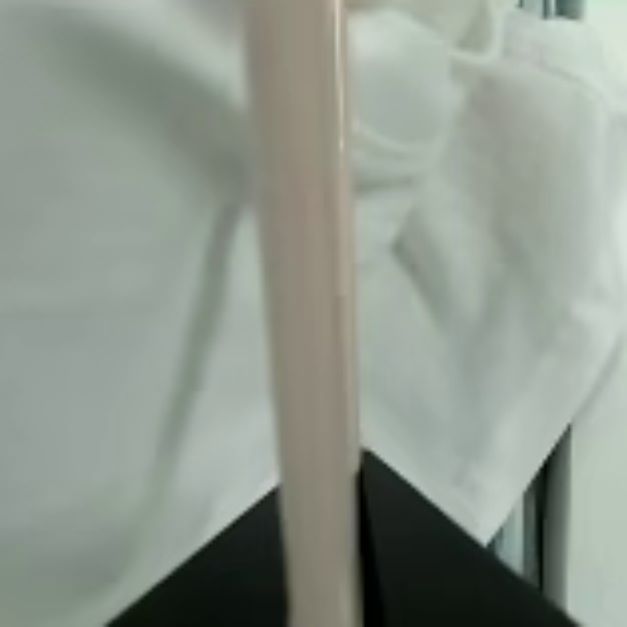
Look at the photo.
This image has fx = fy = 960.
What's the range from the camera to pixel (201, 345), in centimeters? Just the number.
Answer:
28.4
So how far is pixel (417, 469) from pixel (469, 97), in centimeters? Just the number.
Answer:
11.7
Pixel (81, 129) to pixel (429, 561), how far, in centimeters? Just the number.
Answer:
19.6
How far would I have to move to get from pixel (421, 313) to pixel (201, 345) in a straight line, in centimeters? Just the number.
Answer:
6.8
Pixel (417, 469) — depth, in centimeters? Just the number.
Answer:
28.8
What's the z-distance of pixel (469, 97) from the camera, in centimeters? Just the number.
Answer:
30.3
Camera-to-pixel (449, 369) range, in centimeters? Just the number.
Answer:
29.4
